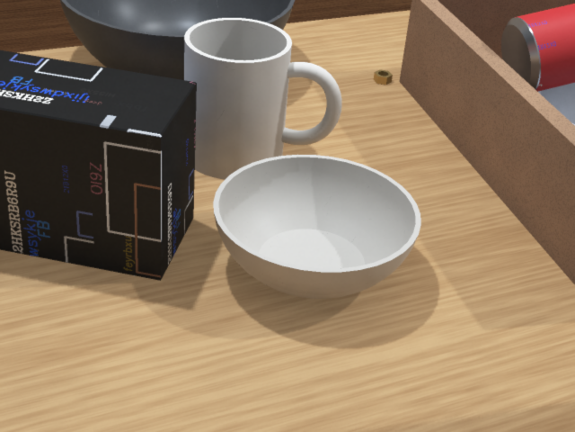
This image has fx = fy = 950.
measured depth of the bowl at [315, 224] = 581 mm.
measured depth of the mug at [247, 94] = 593 mm.
the point at [92, 68] z distance from camera = 538 mm.
